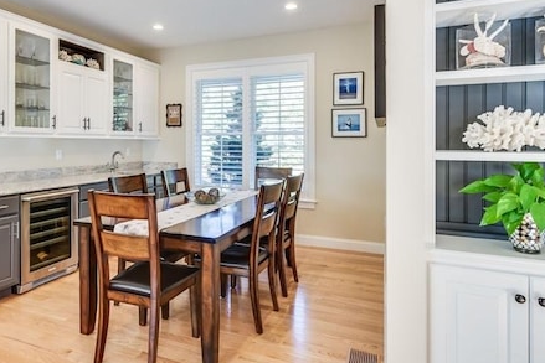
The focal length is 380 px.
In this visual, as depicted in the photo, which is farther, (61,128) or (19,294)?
(61,128)

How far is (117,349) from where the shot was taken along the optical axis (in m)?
2.31

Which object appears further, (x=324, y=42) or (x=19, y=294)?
(x=324, y=42)

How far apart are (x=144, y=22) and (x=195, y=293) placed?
10.3ft

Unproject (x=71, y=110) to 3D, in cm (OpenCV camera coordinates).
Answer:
(-213, -75, 377)

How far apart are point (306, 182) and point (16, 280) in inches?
125

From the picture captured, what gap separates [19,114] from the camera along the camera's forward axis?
3213 mm

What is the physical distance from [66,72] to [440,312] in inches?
151

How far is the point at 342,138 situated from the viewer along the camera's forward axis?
15.0 ft

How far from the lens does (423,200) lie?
159 cm

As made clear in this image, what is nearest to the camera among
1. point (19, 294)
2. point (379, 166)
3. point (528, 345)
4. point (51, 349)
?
point (528, 345)

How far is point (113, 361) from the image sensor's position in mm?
2193

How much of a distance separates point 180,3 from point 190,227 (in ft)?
7.77

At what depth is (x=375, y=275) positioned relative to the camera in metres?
3.83

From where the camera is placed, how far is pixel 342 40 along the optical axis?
175 inches

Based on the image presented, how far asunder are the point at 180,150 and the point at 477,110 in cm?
407

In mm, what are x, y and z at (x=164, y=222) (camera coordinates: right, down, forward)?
(-687, 255, 2368)

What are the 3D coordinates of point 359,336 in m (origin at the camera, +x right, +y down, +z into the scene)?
(0.55, 1.00, 2.66)

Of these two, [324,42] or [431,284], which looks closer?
[431,284]

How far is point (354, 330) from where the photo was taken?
2.74m

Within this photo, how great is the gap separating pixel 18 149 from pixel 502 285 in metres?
3.97

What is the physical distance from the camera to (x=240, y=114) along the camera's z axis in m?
4.91

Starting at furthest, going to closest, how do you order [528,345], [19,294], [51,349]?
[19,294] → [51,349] → [528,345]
